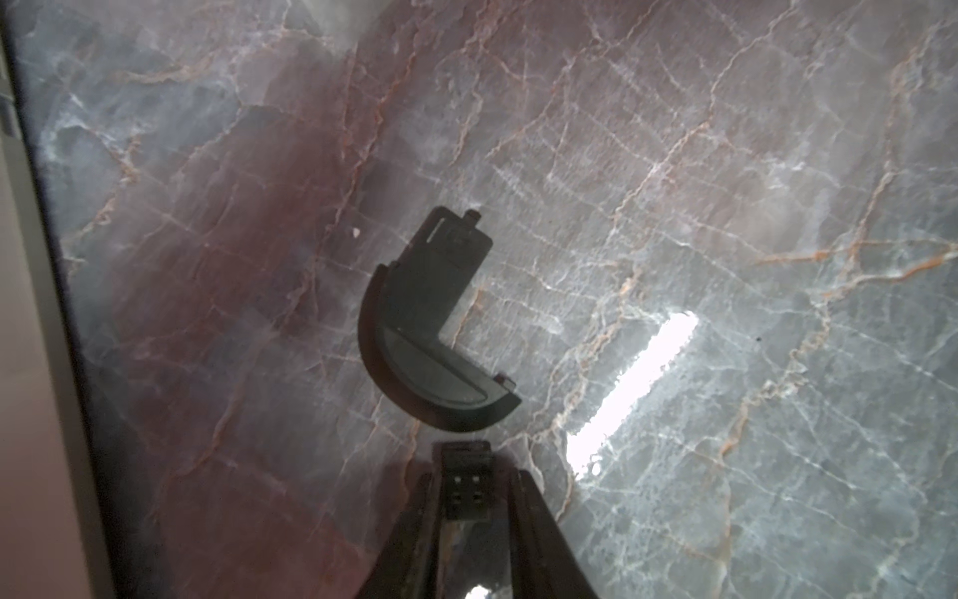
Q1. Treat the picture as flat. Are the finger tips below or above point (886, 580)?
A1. above

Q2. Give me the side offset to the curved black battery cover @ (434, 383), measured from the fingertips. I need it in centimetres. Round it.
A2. left 1cm

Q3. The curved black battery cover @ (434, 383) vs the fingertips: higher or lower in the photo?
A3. higher

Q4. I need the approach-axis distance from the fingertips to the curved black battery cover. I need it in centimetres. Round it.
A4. about 1cm

